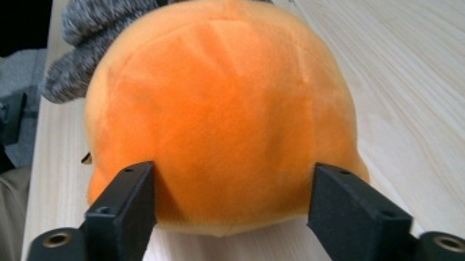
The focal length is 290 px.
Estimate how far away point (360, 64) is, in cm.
24.1
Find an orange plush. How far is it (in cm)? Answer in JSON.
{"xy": [219, 98], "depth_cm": 8.9}
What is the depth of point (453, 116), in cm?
20.0
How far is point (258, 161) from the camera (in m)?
0.093
